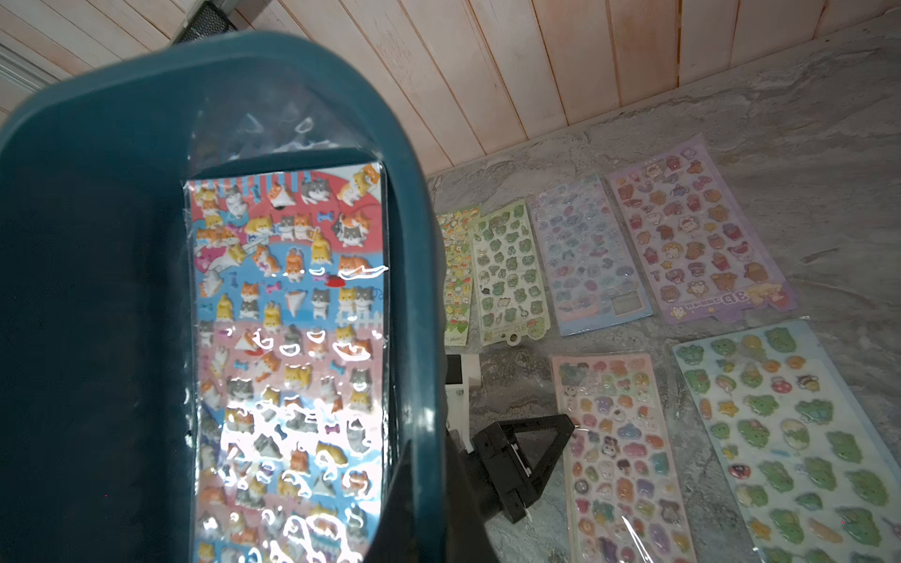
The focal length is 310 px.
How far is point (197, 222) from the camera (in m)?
0.142
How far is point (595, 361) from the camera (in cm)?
34.7
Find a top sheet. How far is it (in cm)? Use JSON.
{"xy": [711, 270], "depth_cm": 31.4}
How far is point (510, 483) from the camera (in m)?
0.263
